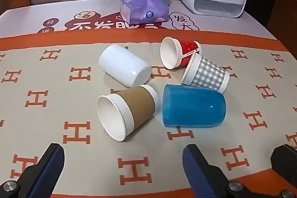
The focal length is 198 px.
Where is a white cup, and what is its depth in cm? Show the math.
Location: (124, 65)
Opposite edges: (103, 51), (146, 81)
Apparent size = √((146 - 103)² + (81 - 51)²) = 52 px
True size ≈ 10.7 cm
Distance from the camera = focal length × true size / apparent size = 198 × 10.7 / 52 = 40.7 cm
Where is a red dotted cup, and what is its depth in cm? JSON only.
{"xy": [179, 51], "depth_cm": 40.4}
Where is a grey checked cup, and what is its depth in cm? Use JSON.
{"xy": [206, 75], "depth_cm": 35.8}
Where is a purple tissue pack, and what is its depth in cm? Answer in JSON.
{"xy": [144, 10], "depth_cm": 57.7}
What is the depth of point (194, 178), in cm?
9.7
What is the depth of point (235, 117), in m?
0.352
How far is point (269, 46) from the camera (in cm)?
56.0
